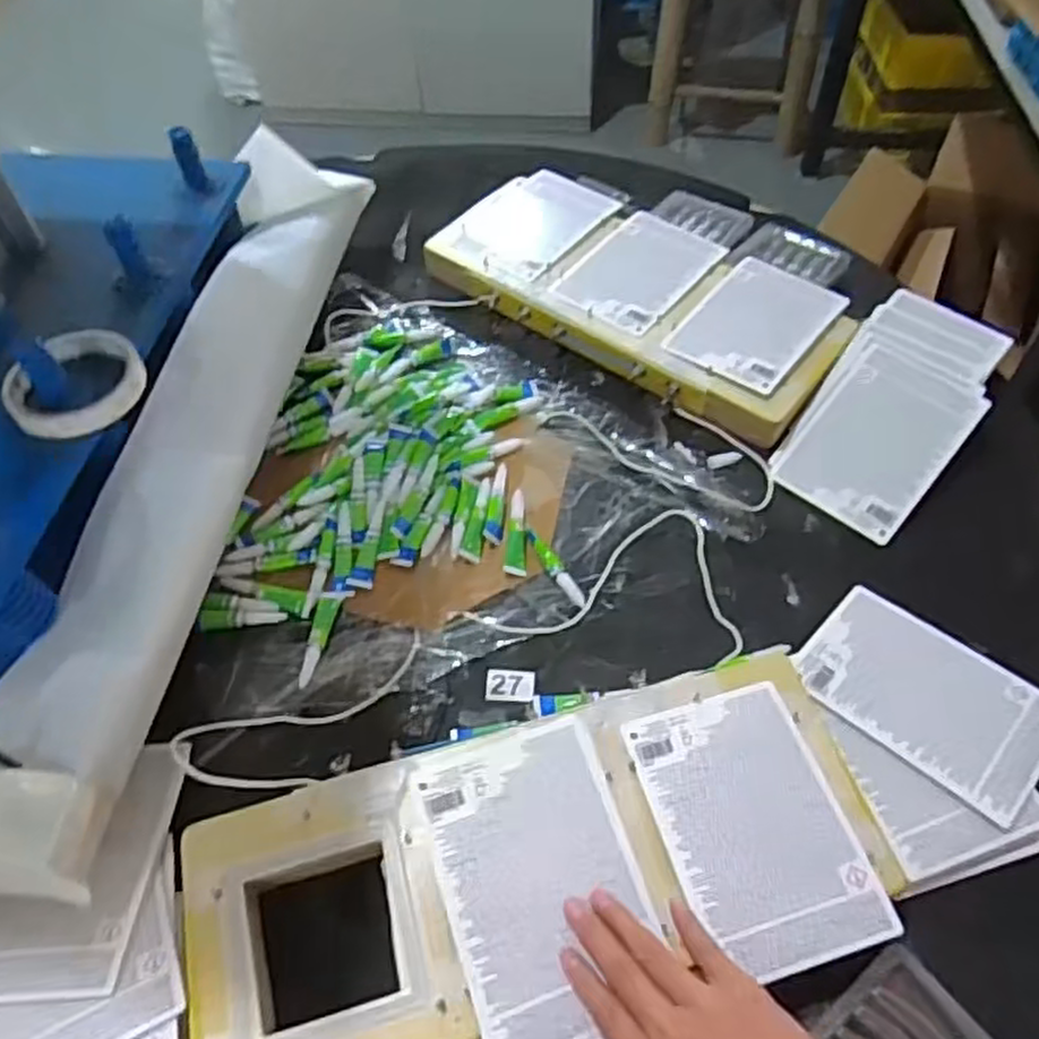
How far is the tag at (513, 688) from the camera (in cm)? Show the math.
Edges: (485, 685), (535, 688)
True size ~ 3.8 cm
Apparent size = sqrt((535 - 485)**2 + (688 - 685)**2) = 50 px
Focal length ~ 810 px
Distance from the camera = focal length * true size / apparent size = 810 * 3.8 / 50 = 61.6 cm
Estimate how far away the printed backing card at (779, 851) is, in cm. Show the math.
Edges: (690, 703), (821, 965)
True size ~ 18.6 cm
Apparent size = sqrt((821 - 690)**2 + (965 - 703)**2) = 293 px
Distance from the camera = focal length * true size / apparent size = 810 * 18.6 / 293 = 51.4 cm
